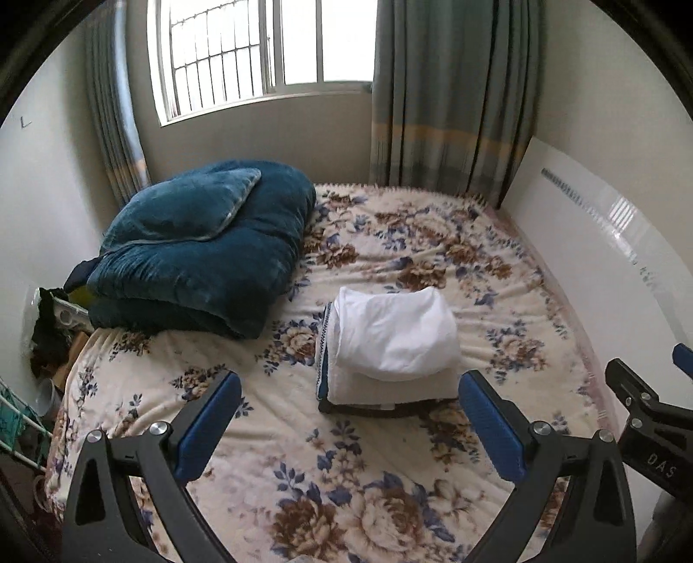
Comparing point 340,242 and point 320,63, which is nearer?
point 340,242

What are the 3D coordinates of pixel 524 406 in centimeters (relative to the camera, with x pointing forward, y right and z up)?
(52.3, 44.0, -29.5)

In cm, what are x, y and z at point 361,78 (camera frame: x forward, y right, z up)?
(118.8, 5.4, 124.4)

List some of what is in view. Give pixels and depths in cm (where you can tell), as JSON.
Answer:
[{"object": "floral bed cover", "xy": [347, 477], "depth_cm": 44.1}, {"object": "folded white garment", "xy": [396, 334], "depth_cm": 49.1}, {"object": "window", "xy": [260, 52]}, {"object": "white panel", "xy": [607, 260]}, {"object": "folded teal blanket", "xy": [204, 251], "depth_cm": 60.7}]

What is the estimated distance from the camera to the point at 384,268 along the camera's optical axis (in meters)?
0.863

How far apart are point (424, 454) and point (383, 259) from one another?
62.8 centimetres

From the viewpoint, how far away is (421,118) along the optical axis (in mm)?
1159

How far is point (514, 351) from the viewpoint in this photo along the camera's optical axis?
639mm

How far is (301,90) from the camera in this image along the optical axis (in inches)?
48.40

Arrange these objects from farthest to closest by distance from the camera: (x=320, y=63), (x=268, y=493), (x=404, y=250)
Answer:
(x=320, y=63), (x=404, y=250), (x=268, y=493)

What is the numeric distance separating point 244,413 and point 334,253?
598 millimetres

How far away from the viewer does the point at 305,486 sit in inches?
16.61

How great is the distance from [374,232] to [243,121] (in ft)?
3.601

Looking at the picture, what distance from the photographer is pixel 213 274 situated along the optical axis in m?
0.567

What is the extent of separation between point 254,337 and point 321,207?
700 mm

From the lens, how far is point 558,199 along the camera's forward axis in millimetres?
883

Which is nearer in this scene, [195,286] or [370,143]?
[195,286]

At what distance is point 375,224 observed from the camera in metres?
1.049
